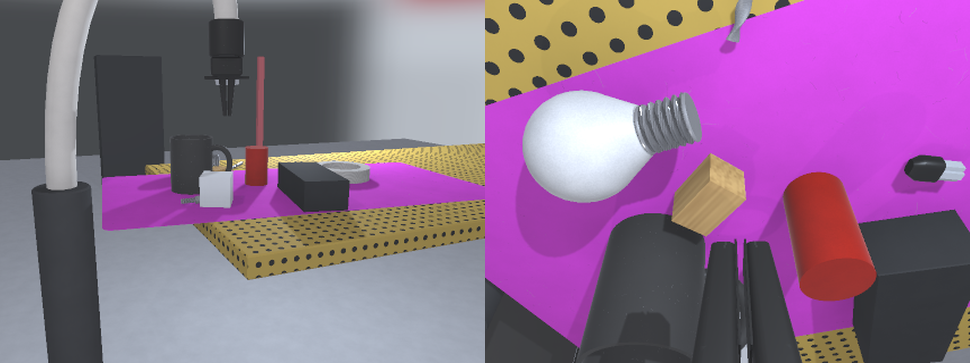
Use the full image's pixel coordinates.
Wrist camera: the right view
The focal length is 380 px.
[request] Is the gap between the fingertips and the mug smaller than 8 inches? Yes or no?
[reply] Yes
[request] Forward gap along the approach axis between gripper tips and the block at (709,195)?
[reply] 3.8 inches or so.
[request] how much do we shift the wrist sideways to center the fingers on the plug
[reply] Something like 5.0 inches right.
[request] In a straight line, how far is the box at (915,287) from the fingertips?
[reply] approx 8.0 inches
[request] Current distance from fingertips to the bulb?
[reply] Estimated at 3.7 inches.
[request] In this wrist-cam shot, is the cylinder on the left or the right side of the fingers?
[reply] Going by the photo, right.
[request] Estimate how far the block at (709,195) sits to the left or right of the gripper tips.
[reply] 0.5 inches left, roughly.
